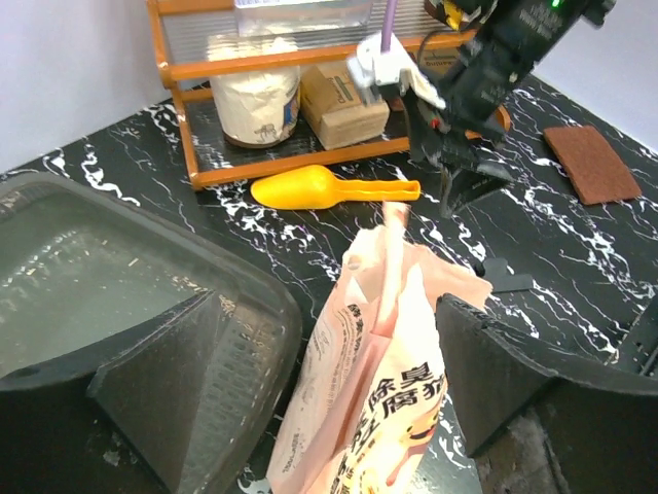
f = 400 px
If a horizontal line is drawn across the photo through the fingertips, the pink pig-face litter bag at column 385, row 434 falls below it.
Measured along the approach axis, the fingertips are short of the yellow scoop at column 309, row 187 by 12.8 inches.
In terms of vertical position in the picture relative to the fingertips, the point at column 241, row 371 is further down.
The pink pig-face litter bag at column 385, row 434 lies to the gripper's right.
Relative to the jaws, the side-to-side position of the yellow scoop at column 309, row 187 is 1.1 inches left.
